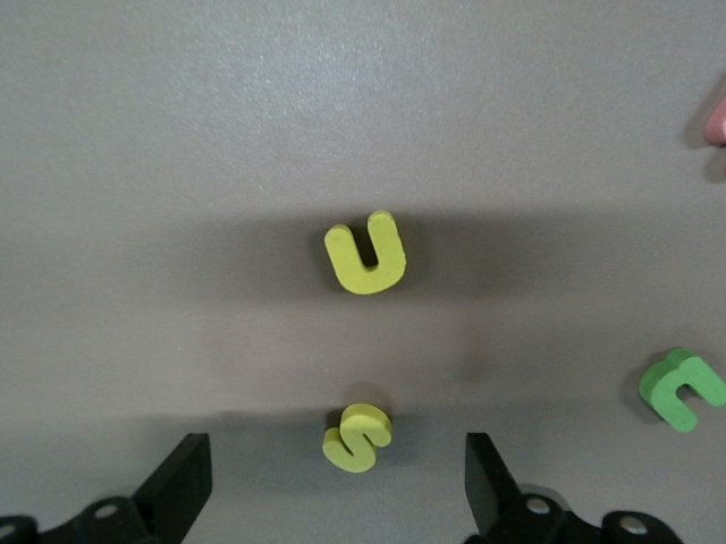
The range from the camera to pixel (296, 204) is 14 centimetres.
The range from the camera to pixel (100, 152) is 14 centimetres.
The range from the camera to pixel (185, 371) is 16 centimetres.
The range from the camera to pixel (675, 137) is 14 centimetres.
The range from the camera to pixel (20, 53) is 13 centimetres.
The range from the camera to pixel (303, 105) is 14 centimetres.
